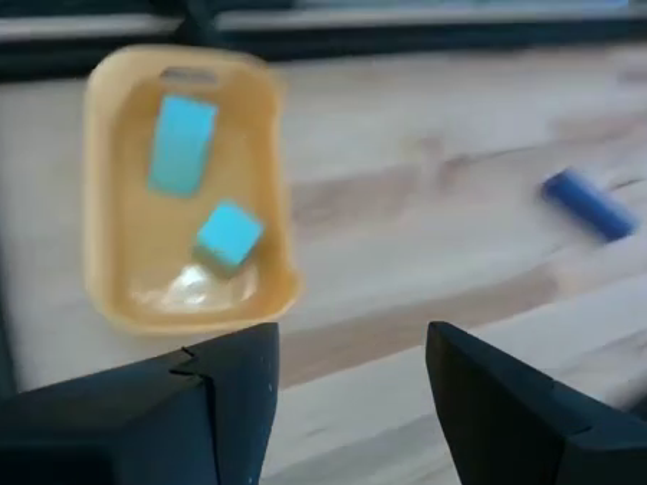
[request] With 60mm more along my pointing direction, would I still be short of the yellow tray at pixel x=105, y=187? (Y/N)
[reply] Y.
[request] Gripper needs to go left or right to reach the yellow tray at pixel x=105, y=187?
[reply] Easy: left.
